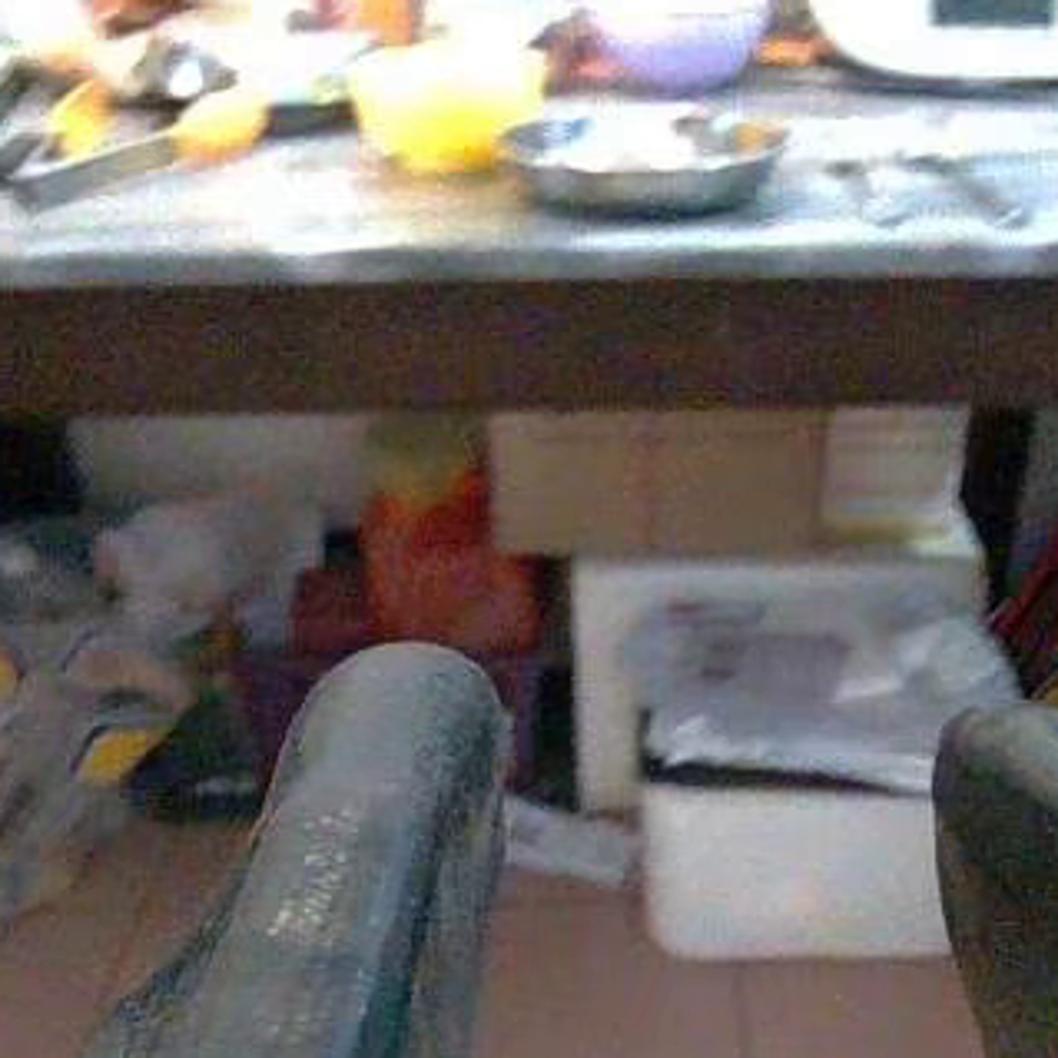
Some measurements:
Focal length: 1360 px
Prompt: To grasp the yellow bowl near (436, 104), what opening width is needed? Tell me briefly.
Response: I'd estimate 9.6 cm.

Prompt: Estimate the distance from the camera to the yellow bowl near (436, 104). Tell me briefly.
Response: Close to 70.1 cm.

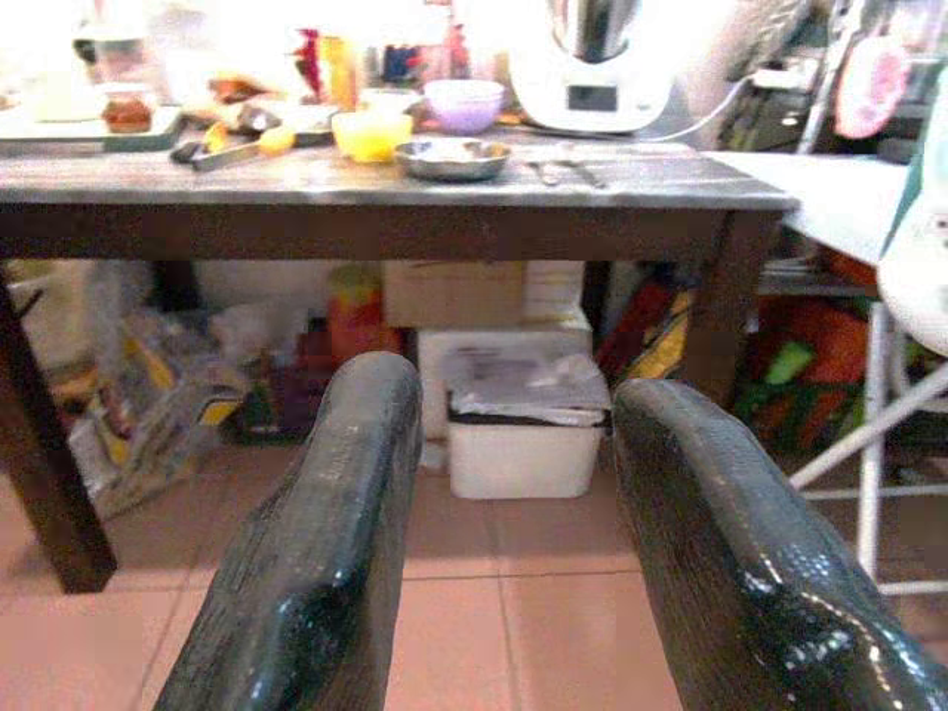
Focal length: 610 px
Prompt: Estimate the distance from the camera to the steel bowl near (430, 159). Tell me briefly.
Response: Close to 70.3 cm.

